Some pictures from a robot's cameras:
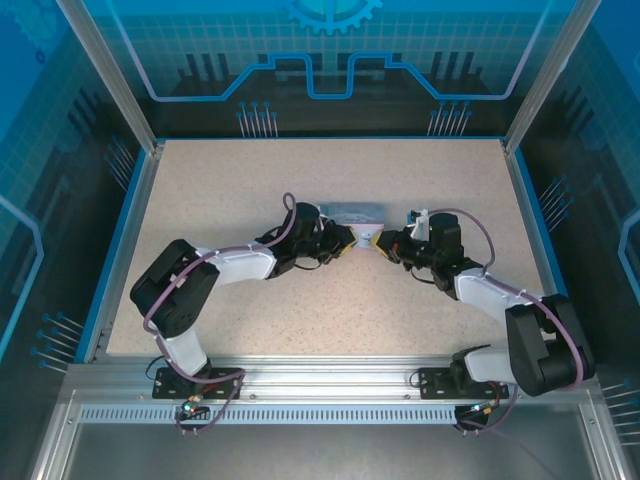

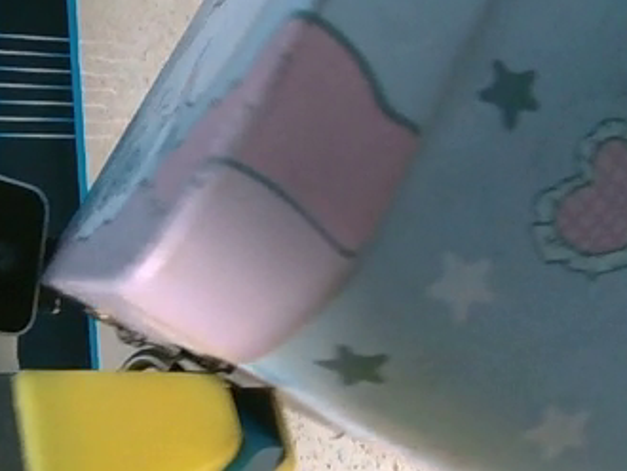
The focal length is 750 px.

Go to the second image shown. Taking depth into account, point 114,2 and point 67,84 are 22.3 cm apart.
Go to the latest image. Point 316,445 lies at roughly 33.2 cm from the camera.
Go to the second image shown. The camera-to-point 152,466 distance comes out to 12.2 cm.
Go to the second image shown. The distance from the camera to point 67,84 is 81.5 cm.
